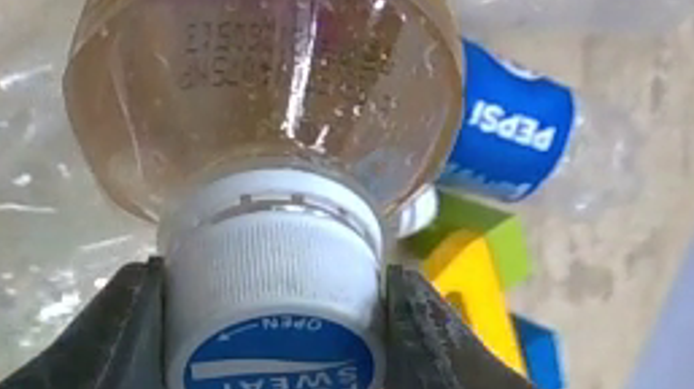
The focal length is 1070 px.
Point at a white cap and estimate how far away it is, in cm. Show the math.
Location: (271, 252)
Edges: (166, 303), (379, 303)
Apparent size = 379 − 166 = 213 px
Physical size ≈ 2.7 cm
Distance from the camera = focal length × physical size / apparent size = 1070 × 2.7 / 213 = 13.6 cm
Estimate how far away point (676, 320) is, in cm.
67.9
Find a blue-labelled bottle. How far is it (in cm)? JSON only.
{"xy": [527, 139], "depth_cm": 49.4}
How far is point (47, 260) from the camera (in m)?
0.37
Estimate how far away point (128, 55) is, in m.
0.16
